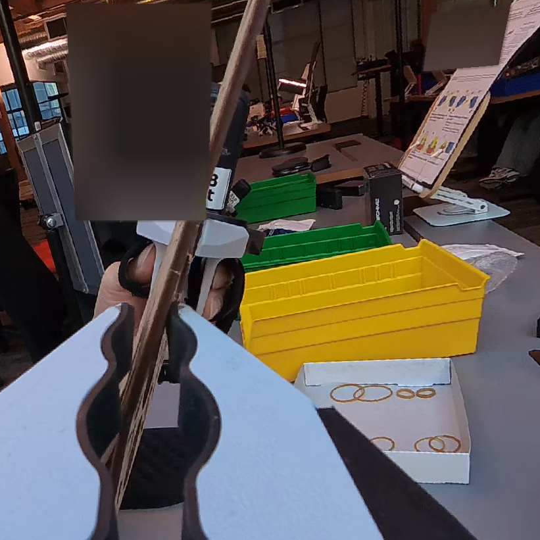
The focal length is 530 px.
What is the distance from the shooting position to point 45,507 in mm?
67

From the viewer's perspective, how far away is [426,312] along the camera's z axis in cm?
70.0

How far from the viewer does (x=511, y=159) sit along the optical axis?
4.74 metres

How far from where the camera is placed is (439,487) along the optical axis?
1.638ft

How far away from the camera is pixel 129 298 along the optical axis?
1.070 ft

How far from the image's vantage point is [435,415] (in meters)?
0.61

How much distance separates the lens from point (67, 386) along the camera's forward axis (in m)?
0.09

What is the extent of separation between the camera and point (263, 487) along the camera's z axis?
77 millimetres

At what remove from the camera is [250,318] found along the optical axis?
0.84m
